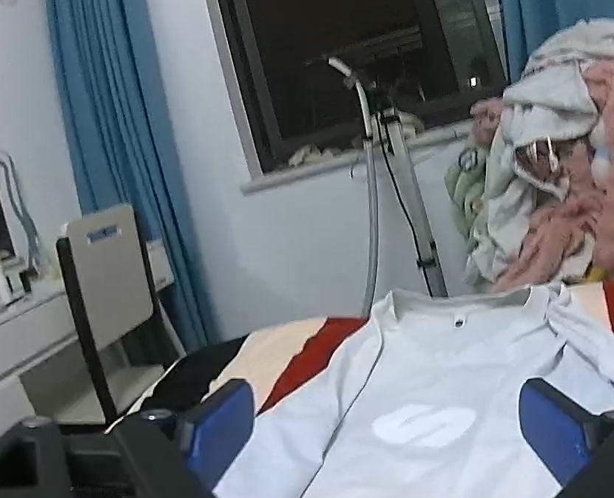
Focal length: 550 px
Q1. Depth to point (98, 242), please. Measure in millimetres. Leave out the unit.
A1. 1431

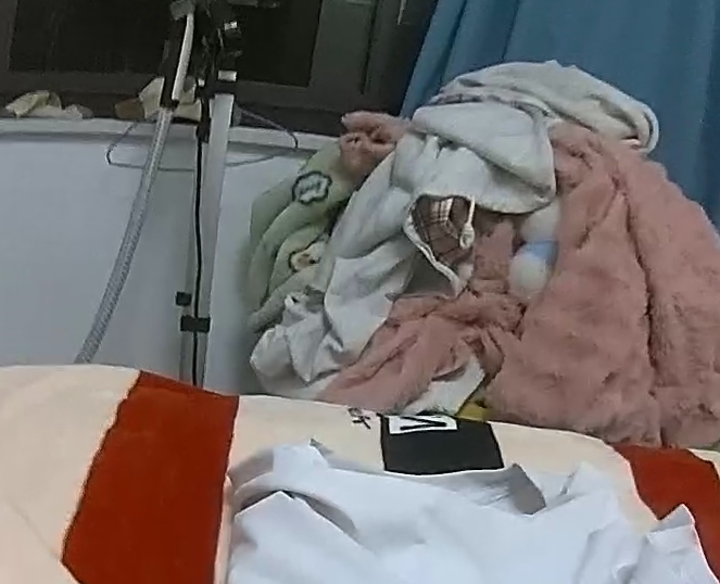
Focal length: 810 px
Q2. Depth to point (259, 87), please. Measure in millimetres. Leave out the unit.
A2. 1735

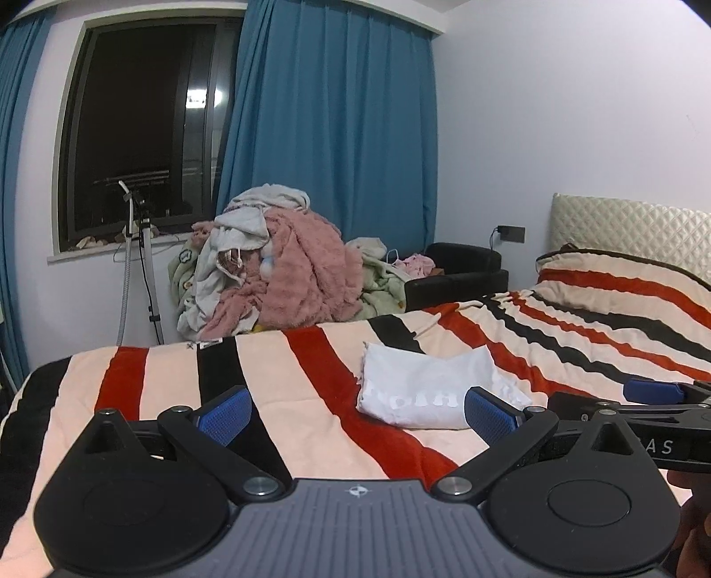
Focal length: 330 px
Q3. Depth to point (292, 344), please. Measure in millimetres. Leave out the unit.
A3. 739

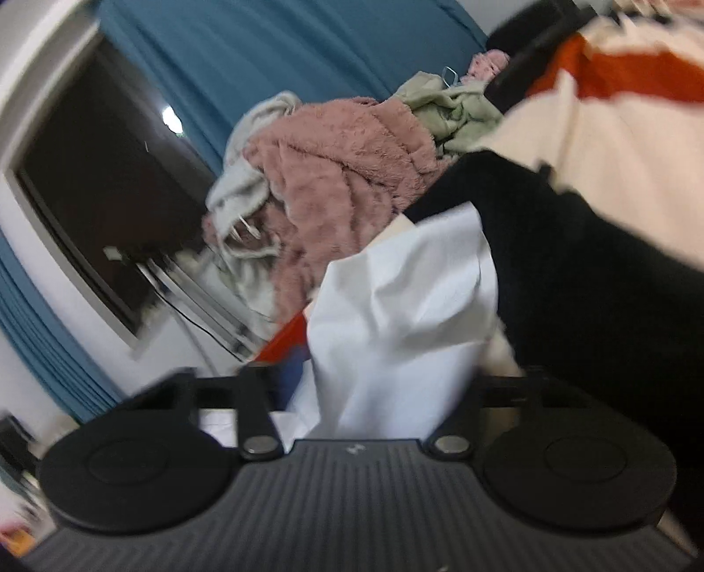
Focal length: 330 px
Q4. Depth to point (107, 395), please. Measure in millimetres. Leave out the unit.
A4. 1293

